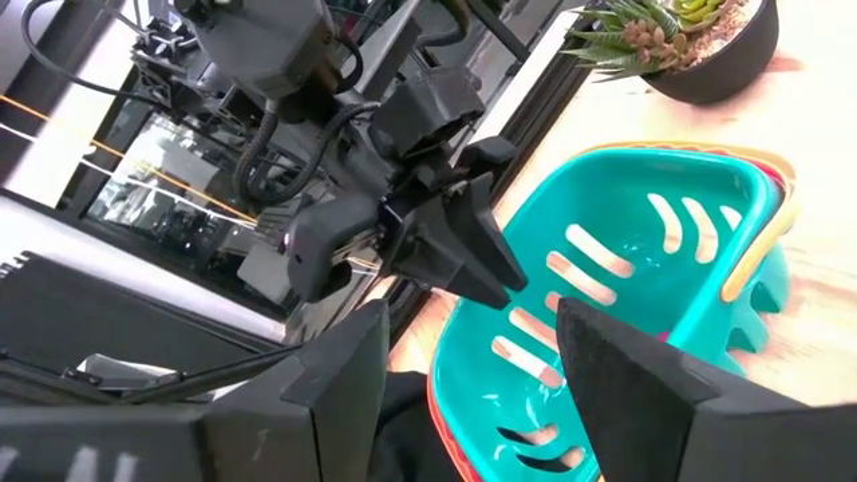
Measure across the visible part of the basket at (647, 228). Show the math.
True span ≈ 24.3 cm
Edge pixels: (436, 424), (792, 170)
Span in the image = √((792 - 436)² + (424 - 170)²) = 437 px
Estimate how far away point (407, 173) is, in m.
0.23
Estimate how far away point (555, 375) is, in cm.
34.4
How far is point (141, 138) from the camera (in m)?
2.65
